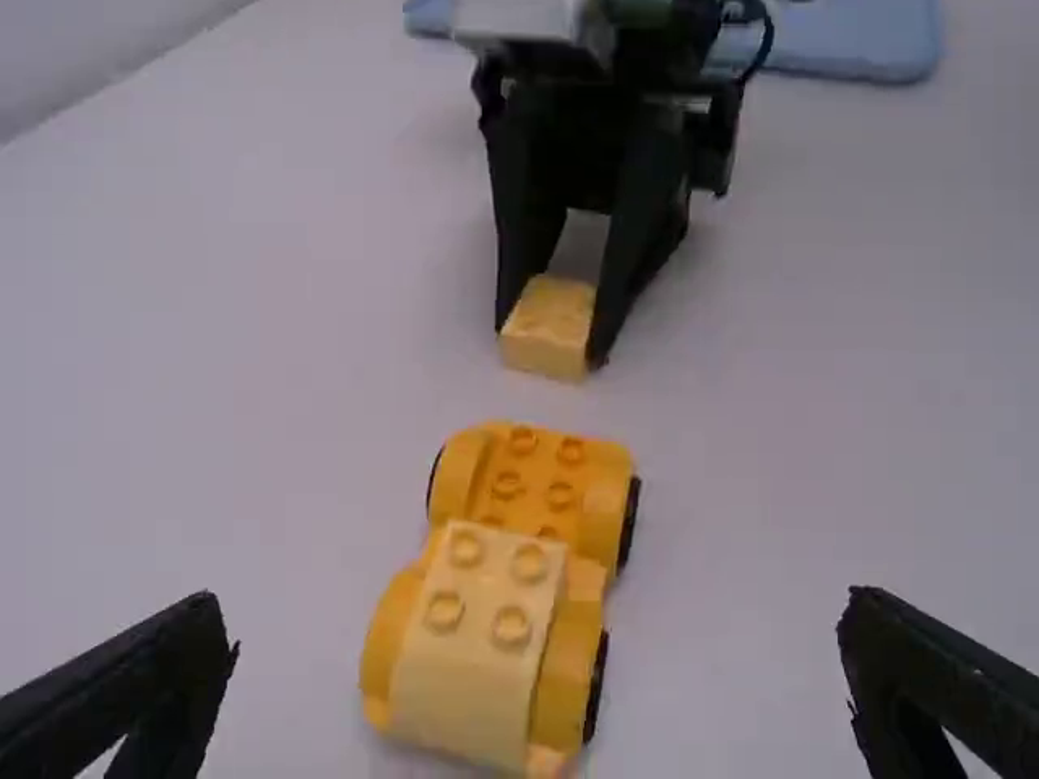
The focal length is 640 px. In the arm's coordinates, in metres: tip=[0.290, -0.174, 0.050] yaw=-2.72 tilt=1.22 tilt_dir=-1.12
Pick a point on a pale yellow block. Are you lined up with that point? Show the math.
Pale yellow block: at (473, 641)
Where the gripper would land, going straight down: (563, 750)
Gap right in the picture ≈ -0.019 m
Gap up in the picture ≈ 0.018 m
Picture right, in the arm's axes = (cos(yaw), sin(yaw)) = (cos(-2.72), sin(-2.72)) = (-0.912, -0.409)
Picture up, in the arm's axes = (-sin(yaw), cos(yaw)) = (0.409, -0.912)
Move = gap right × picture right + gap up × picture up = -0.019 × (-0.912, -0.409) + 0.018 × (0.409, -0.912) = (0.025, -0.009) m
Target = tip + move = (0.290, -0.174) + (0.025, -0.009) = (0.315, -0.183) m
Distance to move = √(0.025² + (-0.009)²) = 0.027 m
Lined up (within 0.02 m)? 0.027 ≥ 0.02, so no
